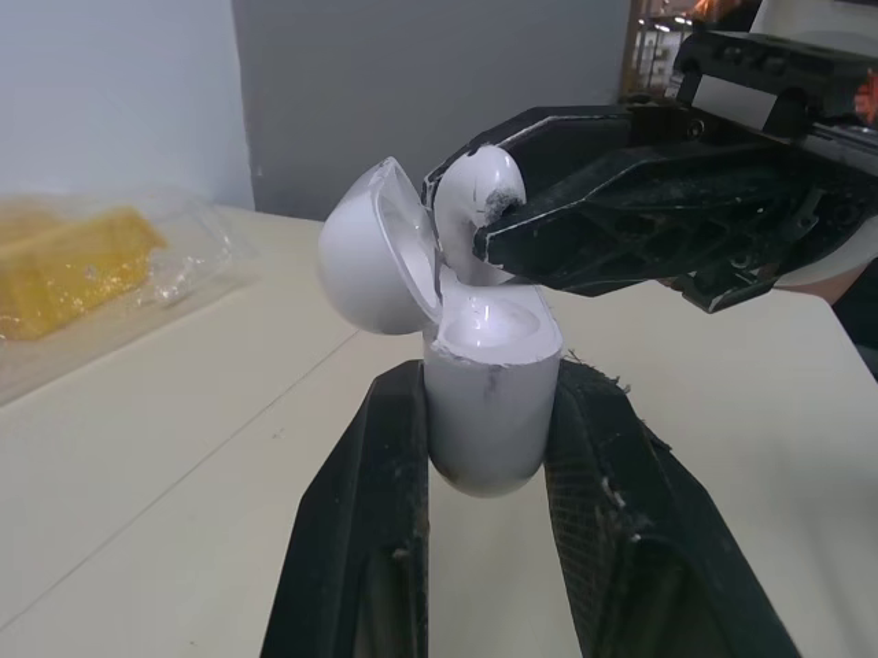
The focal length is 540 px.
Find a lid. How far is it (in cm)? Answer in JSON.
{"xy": [379, 247], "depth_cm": 7.5}
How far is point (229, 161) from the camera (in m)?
0.807
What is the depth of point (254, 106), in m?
0.796
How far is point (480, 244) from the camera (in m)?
0.082
